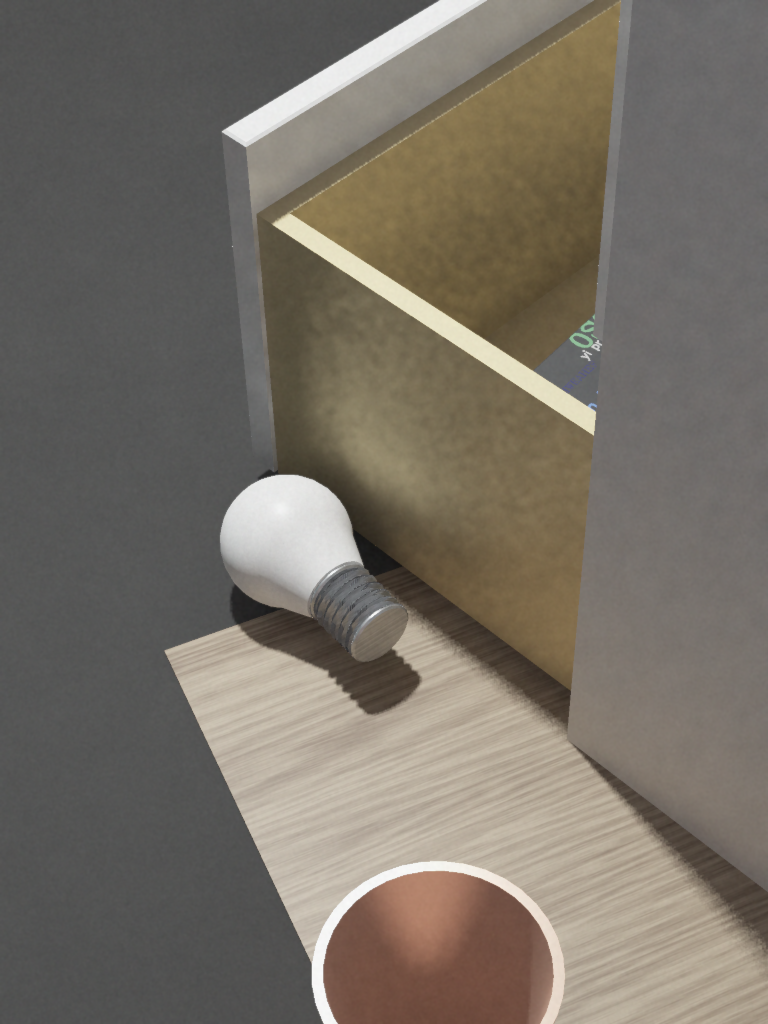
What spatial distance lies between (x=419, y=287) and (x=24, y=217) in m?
0.223

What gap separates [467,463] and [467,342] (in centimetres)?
5.1

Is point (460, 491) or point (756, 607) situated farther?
point (460, 491)

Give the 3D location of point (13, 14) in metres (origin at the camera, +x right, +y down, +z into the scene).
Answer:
(-0.186, -0.250, 0.989)

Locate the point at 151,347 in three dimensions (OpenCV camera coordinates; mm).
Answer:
(-97, -69, 824)

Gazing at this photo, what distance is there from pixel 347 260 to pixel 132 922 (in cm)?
22.9

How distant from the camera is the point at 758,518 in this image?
1.765 feet

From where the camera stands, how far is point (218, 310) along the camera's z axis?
2.752 feet

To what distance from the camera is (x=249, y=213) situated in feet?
2.188

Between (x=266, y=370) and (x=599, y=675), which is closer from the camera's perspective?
(x=599, y=675)

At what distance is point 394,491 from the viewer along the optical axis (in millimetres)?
705

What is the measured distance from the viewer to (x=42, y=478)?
30.52 inches

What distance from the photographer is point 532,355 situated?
2.628 ft

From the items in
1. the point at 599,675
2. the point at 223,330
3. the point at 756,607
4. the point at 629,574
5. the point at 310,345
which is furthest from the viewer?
the point at 223,330

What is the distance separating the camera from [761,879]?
0.643 m

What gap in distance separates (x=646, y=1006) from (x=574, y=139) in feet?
1.121

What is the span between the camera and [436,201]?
0.729 m
